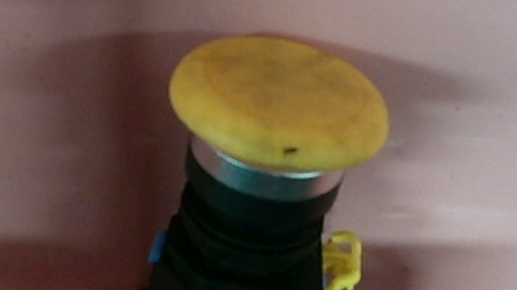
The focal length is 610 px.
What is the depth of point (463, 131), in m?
0.125
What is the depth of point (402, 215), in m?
0.135
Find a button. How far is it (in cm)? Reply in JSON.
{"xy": [271, 148], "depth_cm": 10.0}
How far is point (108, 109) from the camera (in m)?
0.128
